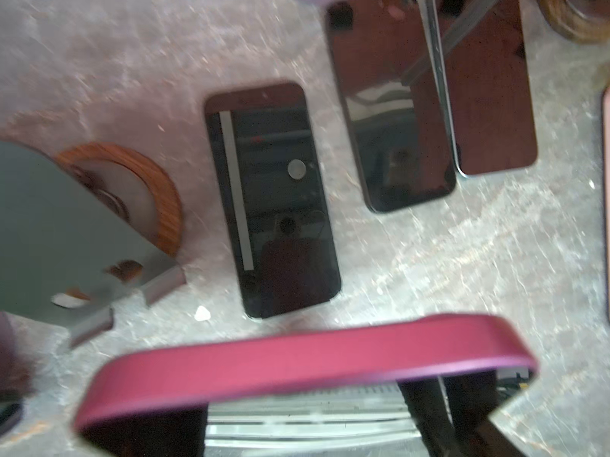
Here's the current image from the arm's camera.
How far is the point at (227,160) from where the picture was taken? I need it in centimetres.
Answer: 17.5 cm.
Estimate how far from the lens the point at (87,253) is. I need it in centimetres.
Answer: I'd estimate 12.5 cm.
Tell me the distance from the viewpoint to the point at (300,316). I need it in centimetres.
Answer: That's 18.5 cm.
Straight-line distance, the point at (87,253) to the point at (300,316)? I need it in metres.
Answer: About 0.124 m, straight-line.
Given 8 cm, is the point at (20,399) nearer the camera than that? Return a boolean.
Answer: false
